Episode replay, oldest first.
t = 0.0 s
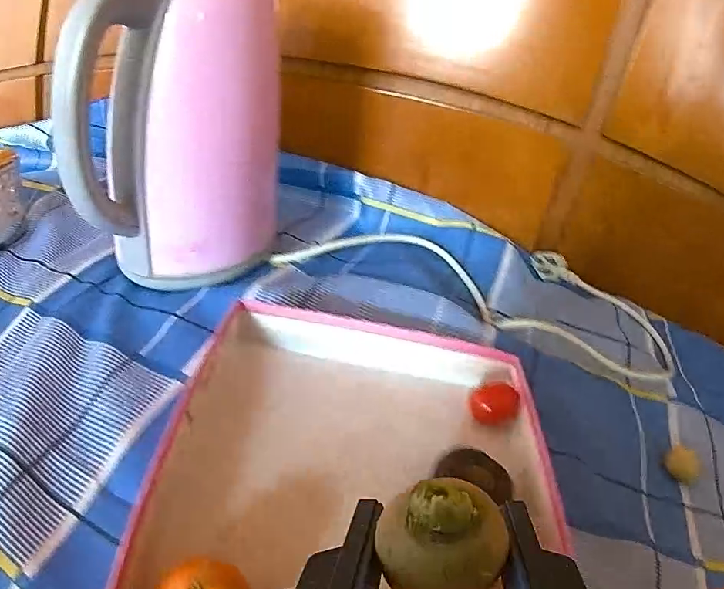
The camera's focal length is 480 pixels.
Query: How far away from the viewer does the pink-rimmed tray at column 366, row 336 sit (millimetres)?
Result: 292
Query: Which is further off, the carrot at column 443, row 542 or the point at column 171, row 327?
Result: point at column 171, row 327
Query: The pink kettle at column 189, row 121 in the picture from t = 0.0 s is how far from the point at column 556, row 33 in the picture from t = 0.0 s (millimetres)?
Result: 334
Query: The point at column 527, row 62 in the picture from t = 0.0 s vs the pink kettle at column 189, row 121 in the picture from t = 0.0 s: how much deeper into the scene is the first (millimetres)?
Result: 116
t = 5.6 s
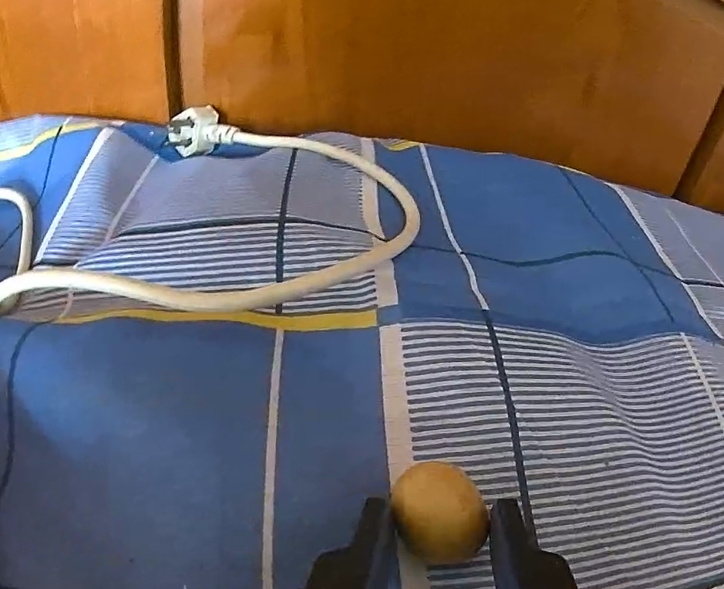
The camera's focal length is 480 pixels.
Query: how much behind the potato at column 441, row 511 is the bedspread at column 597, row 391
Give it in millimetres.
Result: 53
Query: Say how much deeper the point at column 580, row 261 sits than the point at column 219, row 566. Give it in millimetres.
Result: 103
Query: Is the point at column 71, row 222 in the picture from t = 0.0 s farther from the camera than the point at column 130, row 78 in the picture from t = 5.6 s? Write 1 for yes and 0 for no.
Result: 1
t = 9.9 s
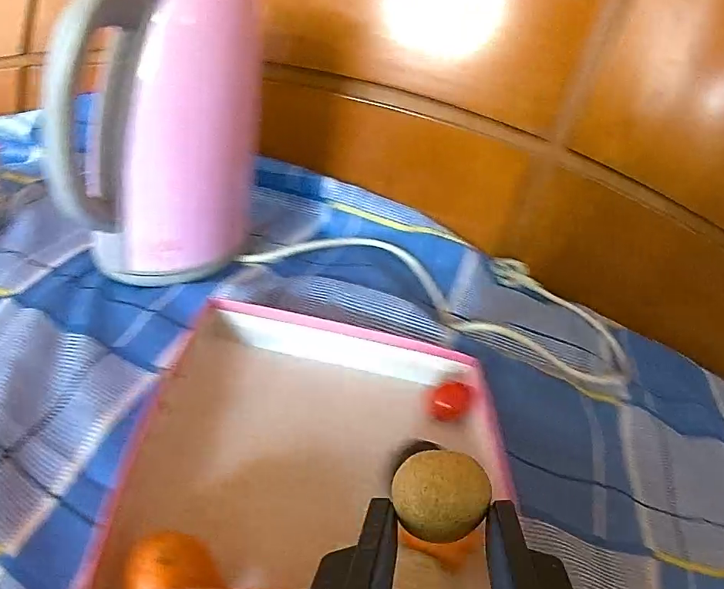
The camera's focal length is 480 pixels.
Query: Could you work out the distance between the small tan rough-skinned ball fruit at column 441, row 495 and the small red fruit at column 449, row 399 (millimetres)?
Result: 189
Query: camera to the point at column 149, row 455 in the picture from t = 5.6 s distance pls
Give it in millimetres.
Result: 124
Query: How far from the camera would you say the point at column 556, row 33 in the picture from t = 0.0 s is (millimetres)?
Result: 382
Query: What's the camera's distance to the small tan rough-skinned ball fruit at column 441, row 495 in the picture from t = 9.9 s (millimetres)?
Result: 101
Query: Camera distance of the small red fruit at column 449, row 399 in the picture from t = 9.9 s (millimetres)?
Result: 286
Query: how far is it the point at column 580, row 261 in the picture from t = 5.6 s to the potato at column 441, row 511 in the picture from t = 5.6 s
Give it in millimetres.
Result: 152
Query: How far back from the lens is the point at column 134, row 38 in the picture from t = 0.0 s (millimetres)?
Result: 251
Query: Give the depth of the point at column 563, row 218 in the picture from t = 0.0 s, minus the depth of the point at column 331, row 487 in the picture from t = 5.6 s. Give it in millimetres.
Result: 340
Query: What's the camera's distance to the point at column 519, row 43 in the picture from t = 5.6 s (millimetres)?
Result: 260
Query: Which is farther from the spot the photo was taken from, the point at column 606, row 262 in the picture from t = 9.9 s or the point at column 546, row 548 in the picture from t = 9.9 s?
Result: point at column 606, row 262 in the picture from t = 9.9 s
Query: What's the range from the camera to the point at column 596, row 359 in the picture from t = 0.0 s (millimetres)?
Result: 335
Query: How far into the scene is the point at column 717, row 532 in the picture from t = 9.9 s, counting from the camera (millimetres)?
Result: 254
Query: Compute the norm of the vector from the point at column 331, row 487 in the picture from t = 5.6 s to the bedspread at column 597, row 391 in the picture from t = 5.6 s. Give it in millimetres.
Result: 101
